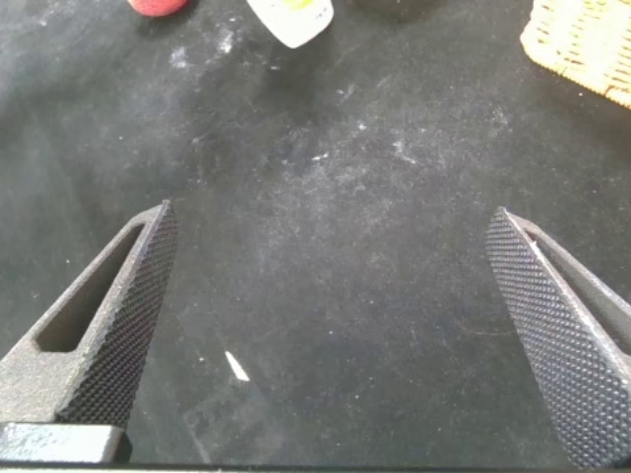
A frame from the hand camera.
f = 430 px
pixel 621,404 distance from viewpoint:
76mm
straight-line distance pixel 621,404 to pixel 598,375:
7mm
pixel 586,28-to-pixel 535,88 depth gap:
38mm
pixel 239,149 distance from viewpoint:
324mm
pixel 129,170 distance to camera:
350mm
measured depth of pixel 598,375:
82mm
